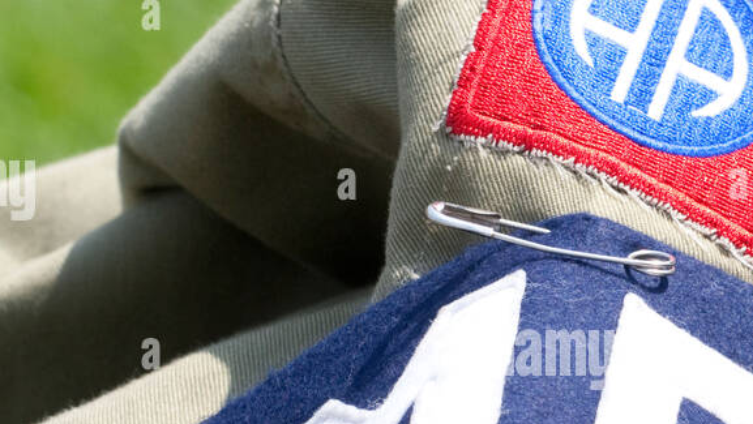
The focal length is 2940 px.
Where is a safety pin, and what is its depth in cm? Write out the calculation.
Position in the image: (526, 226)
Opposite edges: (428, 210), (671, 270)
Size in pixels = sqrt((671 - 428)^2 + (270 - 210)^2) = 250 px
Real size ≈ 4.1 cm
Depth = focal length * real size / size in pixels = 2940 * 4.1 / 250 = 48.2 cm
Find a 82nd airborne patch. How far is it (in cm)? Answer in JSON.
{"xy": [654, 68], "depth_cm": 49.8}
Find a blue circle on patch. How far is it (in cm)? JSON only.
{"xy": [659, 48], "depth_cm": 49.9}
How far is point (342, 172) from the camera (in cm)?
57.0
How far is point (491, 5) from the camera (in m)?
0.498
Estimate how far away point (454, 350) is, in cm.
46.8
